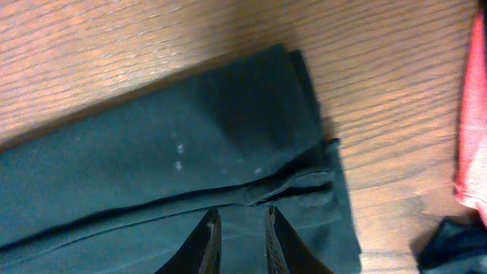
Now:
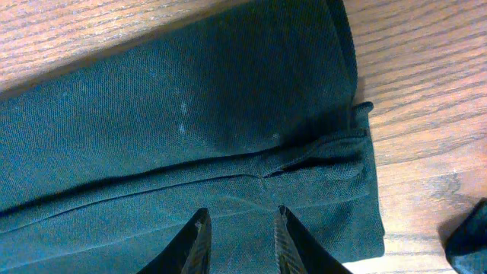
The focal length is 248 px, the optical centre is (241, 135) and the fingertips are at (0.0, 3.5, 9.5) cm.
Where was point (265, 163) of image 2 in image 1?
[250, 193]
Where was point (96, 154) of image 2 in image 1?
[101, 189]
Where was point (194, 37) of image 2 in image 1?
[188, 90]
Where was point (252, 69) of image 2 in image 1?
[237, 117]
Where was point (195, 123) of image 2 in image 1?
[190, 161]
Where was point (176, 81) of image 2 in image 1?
[173, 126]
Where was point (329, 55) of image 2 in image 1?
[298, 106]
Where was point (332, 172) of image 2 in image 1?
[308, 200]
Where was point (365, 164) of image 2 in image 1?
[335, 192]
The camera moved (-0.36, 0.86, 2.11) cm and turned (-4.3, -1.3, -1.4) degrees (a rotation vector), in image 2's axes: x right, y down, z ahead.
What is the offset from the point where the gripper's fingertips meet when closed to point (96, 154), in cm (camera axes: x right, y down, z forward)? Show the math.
Match in image 1: (101, 189)
Lens distortion: small
Corrected for the turn = (101, 189) rotated by (4.3, 1.3, 1.4) degrees = (109, 166)
Shift in x = 109 - 96 = 13 px
Pixels from centre = 109 - 241 = -132 px
Depth = (focal length * move right - pixels from centre * move ahead) / shift = (248 * (-0.36) - (-132) * 2.11) / 13 = (-89.28 - (-278.52)) / 13 = 189.24 / 13 = 14.6 cm
Right of the camera = (x - centre x) * depth / focal length = (96 - 241) * 14.6 / 248 = -8.5 cm
Down from the camera = (y - centre y) * depth / focal length = (154 - 135) * 14.6 / 248 = 1.1 cm
From the fingertips = (right, down, depth) - fingertips = (-8.5, 1.1, 14.6) - (0.0, 3.5, 9.5) = (-8.5, -2.4, 5.1) cm
Between the fingers? no
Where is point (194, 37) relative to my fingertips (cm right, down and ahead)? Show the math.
Match in image 1: (188, 90)
Lens distortion: small
Corrected for the turn = (188, 90) rotated by (4.3, 1.3, 1.4) degrees = (194, 69)
Shift in y = 69 - 37 = 32 px
Pixels from centre = 69 - 135 = -66 px
Depth = (focal length * move down - pixels from centre * move ahead) / shift = (248 * 0.86 - (-66) * 2.11) / 32 = (213.28 - (-139.26)) / 32 = 352.54 / 32 = 11.0 cm
Right of the camera = (x - centre x) * depth / focal length = (194 - 241) * 11.0 / 248 = -2.1 cm
Down from the camera = (y - centre y) * depth / focal length = (37 - 135) * 11.0 / 248 = -4.3 cm
From the fingertips = (right, down, depth) - fingertips = (-2.1, -4.3, 11.0) - (0.0, 3.5, 9.5) = (-2.1, -7.8, 1.5) cm
Between the fingers? no
